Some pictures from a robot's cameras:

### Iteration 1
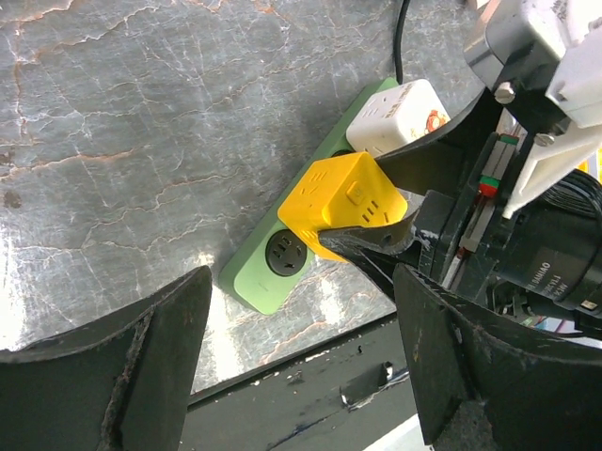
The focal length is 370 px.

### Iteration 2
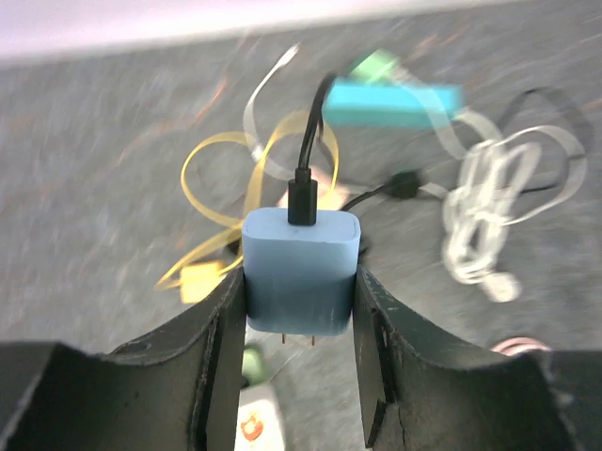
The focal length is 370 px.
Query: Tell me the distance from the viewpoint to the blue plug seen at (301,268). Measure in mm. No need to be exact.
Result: Depth: 130mm.
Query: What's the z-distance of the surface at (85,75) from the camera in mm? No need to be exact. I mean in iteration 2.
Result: 468mm or so.
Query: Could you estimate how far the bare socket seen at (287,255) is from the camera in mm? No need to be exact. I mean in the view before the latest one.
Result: 285mm, roughly.
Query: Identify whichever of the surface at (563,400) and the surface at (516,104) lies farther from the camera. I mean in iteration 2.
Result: I'd go with the surface at (516,104).
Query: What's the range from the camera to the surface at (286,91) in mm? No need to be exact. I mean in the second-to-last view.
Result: The surface at (286,91) sits about 319mm away.
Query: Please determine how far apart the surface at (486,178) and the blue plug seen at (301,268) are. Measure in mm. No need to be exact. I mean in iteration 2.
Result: Roughly 391mm.
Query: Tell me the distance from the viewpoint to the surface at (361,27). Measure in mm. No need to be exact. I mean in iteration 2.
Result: It's 488mm away.
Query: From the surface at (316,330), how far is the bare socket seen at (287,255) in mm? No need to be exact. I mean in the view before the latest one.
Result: It comes to 94mm.
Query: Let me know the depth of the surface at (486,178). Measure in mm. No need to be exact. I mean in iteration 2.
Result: Close to 444mm.
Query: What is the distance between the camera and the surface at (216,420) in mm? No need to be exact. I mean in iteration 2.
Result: Roughly 84mm from the viewpoint.
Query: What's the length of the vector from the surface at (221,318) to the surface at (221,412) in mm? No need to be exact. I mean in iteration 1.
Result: Around 75mm.
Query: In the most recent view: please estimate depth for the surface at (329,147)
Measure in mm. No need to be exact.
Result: Roughly 467mm.
